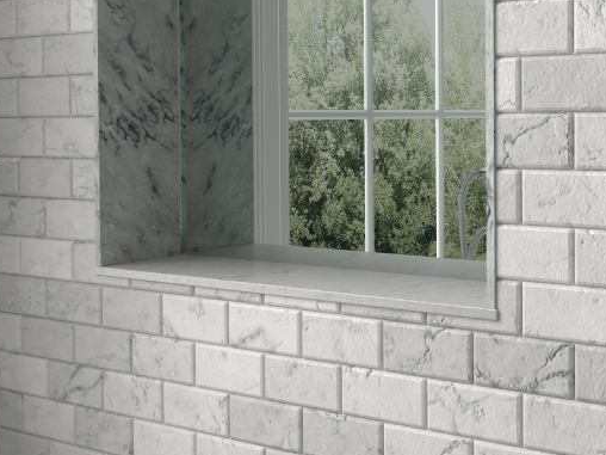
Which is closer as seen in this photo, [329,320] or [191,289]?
[329,320]

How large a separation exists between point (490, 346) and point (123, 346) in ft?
2.12

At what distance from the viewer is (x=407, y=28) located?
5.03ft

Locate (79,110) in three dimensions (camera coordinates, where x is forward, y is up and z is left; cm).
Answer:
(171, 19, 36)

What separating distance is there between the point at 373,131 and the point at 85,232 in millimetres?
498

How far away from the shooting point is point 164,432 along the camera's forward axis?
1649 mm

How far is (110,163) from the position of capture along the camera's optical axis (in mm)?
1704

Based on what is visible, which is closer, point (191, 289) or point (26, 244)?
point (191, 289)

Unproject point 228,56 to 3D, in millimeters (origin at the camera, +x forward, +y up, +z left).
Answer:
(1749, 283, 124)

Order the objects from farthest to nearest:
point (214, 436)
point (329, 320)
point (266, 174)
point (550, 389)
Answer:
point (266, 174), point (214, 436), point (329, 320), point (550, 389)

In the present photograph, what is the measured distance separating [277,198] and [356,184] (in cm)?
16

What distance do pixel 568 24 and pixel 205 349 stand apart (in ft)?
2.37

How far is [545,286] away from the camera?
1.24m

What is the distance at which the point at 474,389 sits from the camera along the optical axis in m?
1.31

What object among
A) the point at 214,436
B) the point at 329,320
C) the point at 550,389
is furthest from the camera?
the point at 214,436

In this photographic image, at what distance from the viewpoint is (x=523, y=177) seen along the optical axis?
4.08 ft

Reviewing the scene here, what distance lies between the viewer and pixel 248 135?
1.74 metres

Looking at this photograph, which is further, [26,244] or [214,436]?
[26,244]

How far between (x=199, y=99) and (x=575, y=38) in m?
0.78

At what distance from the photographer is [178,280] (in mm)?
1599

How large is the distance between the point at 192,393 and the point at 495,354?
0.52 metres

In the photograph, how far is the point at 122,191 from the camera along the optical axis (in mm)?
1728

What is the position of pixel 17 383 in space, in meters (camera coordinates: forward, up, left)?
(1.86, -0.26, 0.48)
